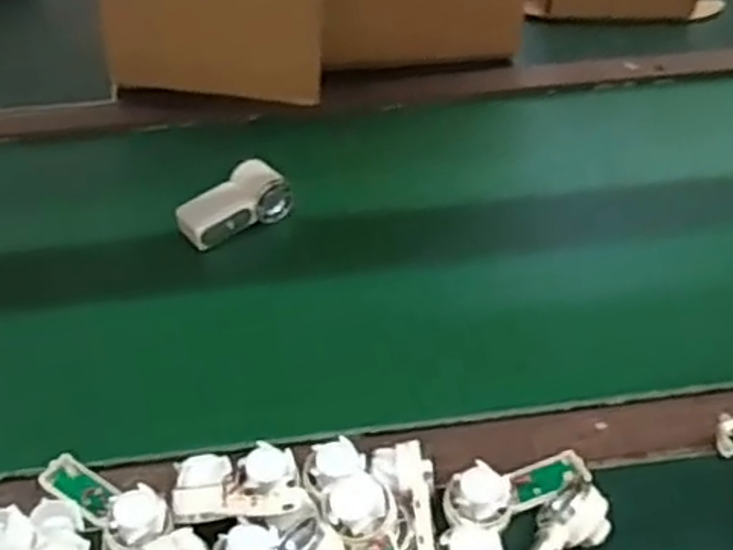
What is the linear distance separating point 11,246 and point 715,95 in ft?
2.39

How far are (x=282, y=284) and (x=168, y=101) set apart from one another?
25.1 cm

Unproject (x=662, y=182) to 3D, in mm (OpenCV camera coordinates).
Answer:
(315, -99, 1003)

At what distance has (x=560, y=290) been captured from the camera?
97.1 cm

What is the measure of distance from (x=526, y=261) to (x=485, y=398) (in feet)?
0.48

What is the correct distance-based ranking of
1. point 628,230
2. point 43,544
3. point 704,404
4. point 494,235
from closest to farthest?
point 43,544
point 704,404
point 494,235
point 628,230

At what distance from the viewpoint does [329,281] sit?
788 mm

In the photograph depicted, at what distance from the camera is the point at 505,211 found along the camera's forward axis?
3.036ft

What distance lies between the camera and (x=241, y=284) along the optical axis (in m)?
0.75

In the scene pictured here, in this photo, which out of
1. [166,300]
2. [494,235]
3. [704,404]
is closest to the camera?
[704,404]

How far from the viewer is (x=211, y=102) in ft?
2.92

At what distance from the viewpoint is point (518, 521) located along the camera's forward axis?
1.800ft

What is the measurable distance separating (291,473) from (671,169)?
2.089ft

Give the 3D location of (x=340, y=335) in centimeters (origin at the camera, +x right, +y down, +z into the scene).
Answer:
(-2.3, 5.3, 79.2)

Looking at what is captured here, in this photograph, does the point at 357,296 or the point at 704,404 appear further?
the point at 357,296

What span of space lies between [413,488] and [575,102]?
559 millimetres

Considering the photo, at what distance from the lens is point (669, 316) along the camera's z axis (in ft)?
3.49

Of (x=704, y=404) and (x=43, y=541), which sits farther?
(x=704, y=404)

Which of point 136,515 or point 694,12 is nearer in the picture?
point 136,515

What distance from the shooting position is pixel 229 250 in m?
0.75

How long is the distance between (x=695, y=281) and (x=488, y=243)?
29.0 cm

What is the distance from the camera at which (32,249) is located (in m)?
0.74

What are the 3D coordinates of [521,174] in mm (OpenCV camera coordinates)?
(159, -103, 958)
